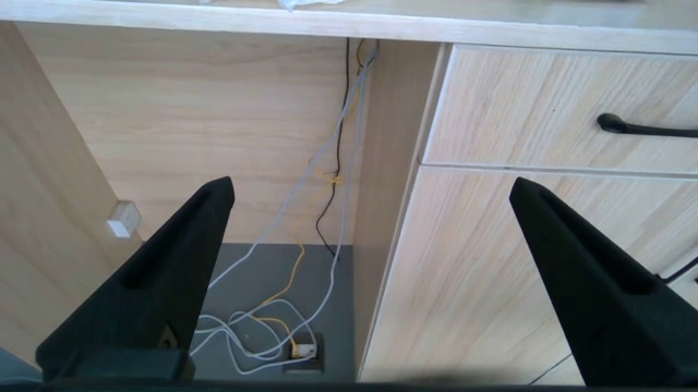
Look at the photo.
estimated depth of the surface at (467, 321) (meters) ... 0.661
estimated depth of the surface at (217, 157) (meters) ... 1.036
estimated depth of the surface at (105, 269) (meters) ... 1.097
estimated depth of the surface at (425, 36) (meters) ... 0.272
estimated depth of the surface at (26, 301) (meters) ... 0.845
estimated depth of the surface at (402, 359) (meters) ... 0.809
